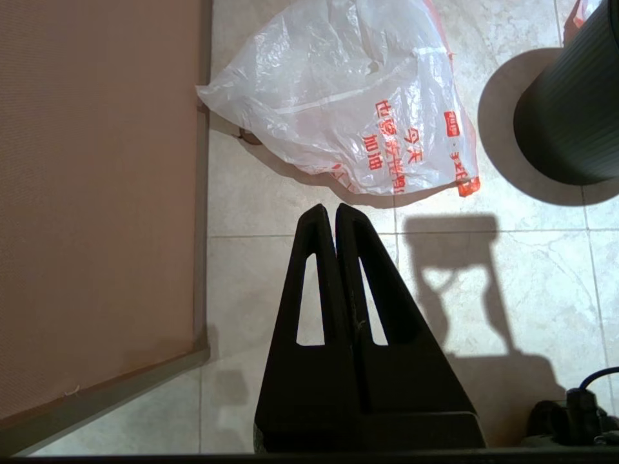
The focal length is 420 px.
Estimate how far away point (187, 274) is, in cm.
58.4
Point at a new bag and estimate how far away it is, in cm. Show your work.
Location: (346, 97)
Opposite edges: (200, 98), (458, 98)
Span in pixels = 458 - 200 = 258 px
True span ~ 37.7 cm
Depth = focal length * true span / span in pixels = 420 * 37.7 / 258 = 61.4 cm
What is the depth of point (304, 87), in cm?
66.7
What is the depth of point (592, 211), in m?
0.670
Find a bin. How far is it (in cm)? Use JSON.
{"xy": [590, 122], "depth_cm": 52.0}
